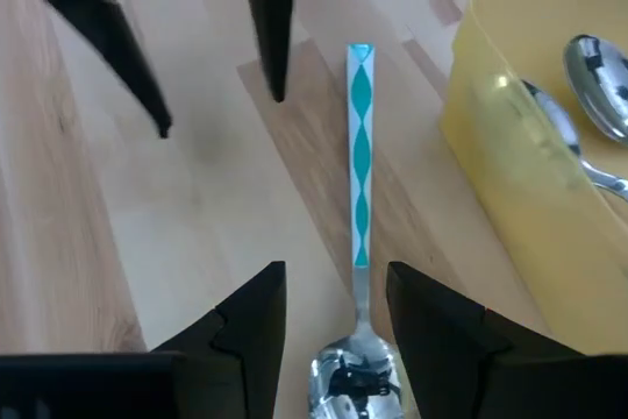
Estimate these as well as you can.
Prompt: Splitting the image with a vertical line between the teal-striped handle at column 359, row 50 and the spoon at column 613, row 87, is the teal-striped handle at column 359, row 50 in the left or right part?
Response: Left.

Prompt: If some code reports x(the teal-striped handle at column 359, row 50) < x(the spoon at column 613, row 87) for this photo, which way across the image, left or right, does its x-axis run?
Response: Right.

